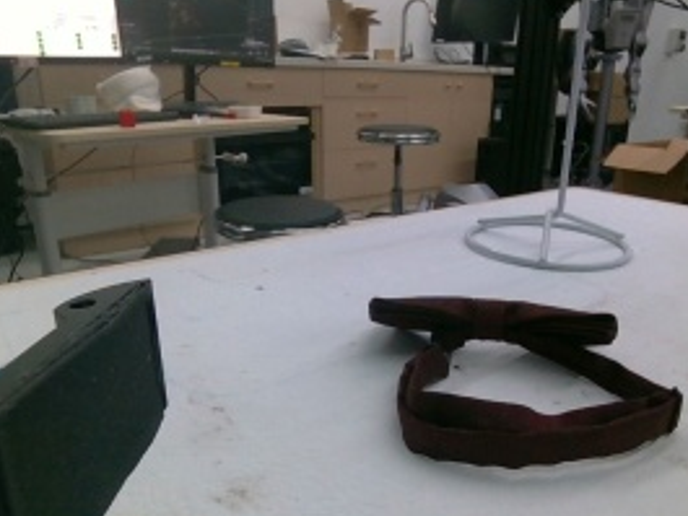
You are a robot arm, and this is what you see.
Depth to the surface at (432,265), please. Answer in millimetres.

422

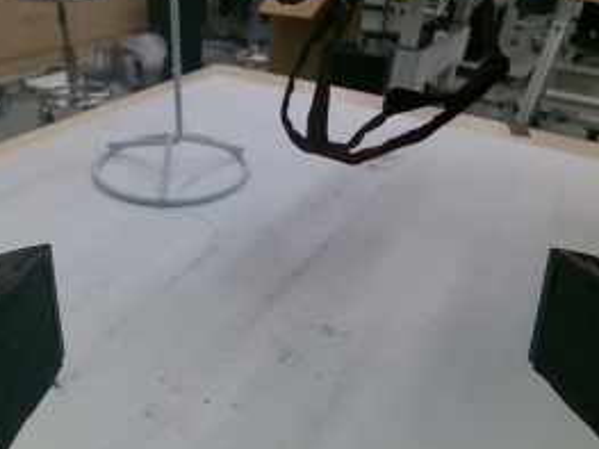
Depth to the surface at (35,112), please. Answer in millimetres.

2078

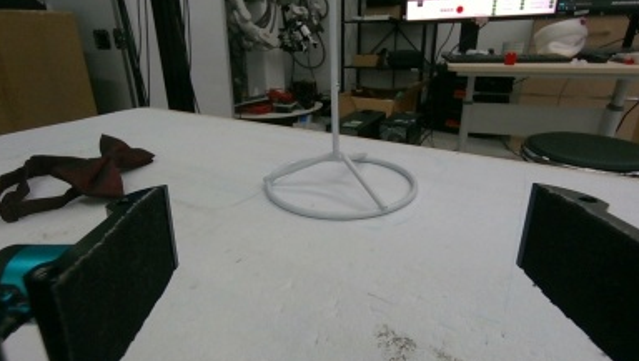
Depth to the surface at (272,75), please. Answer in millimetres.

3469

